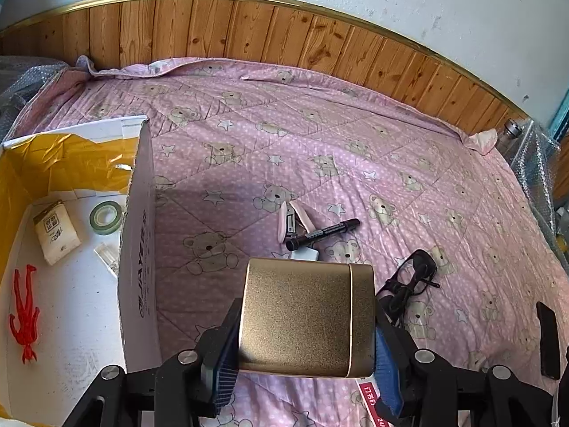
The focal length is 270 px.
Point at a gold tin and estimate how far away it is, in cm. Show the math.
Pixel: (306, 332)
Edges: (240, 314), (375, 323)
Size in the image = √((375 - 240)² + (323 - 314)²) = 135 px
Actual size ≈ 5.1 cm
Depth = focal length × actual size / size in the image = 270 × 5.1 / 135 = 10.2 cm
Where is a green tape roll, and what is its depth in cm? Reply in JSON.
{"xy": [105, 216], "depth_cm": 28.2}
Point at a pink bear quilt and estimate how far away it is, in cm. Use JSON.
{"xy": [394, 155], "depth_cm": 56.8}
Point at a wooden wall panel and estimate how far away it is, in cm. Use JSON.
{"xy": [261, 33], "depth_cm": 50.1}
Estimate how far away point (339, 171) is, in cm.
47.4
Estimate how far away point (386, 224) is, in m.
0.425
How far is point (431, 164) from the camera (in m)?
0.600
